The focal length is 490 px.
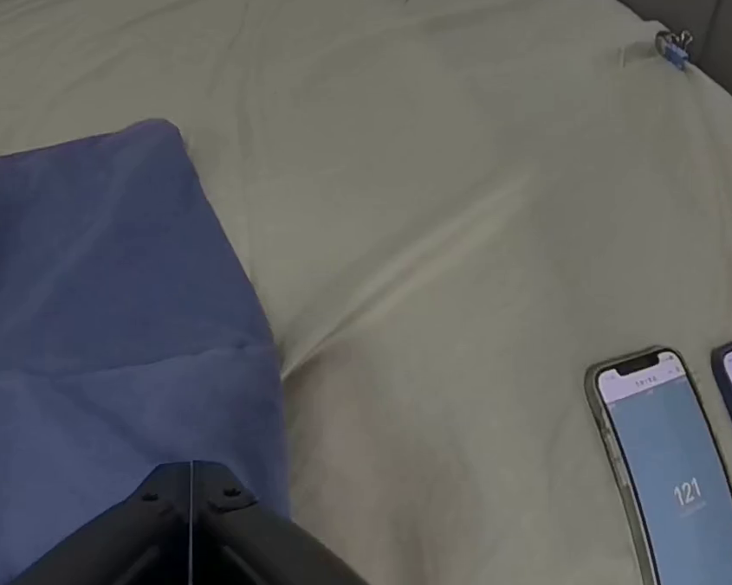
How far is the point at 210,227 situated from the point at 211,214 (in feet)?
0.04

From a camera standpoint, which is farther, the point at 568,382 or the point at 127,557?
the point at 568,382

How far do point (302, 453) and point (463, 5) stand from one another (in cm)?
48.9

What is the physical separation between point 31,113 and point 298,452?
0.34 metres

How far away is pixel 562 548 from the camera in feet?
0.62

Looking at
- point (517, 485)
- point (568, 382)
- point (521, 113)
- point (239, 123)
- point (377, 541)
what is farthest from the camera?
point (521, 113)

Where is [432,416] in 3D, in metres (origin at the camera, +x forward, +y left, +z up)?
(0.218, -0.031, -0.054)

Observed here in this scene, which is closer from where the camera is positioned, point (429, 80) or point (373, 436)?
point (373, 436)

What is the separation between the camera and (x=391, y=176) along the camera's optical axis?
0.996 feet

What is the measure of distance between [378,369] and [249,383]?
0.06 metres

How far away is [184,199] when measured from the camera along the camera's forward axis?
0.26m

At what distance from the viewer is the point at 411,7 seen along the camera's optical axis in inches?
18.69

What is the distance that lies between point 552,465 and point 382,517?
0.08 meters

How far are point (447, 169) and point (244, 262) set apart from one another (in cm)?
14.7

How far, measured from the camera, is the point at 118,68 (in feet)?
1.20

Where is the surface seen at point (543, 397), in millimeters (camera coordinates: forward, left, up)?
(231, -88, -49)

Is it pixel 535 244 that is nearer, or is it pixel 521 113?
pixel 535 244

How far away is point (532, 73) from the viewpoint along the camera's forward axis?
39.5 centimetres

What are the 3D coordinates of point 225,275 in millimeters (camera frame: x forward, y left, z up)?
(236, 69, 8)

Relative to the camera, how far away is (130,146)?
0.27 m

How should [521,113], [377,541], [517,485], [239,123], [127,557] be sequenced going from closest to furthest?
[127,557]
[377,541]
[517,485]
[239,123]
[521,113]

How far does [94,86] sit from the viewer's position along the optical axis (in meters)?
0.35

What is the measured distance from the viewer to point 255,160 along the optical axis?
0.988ft
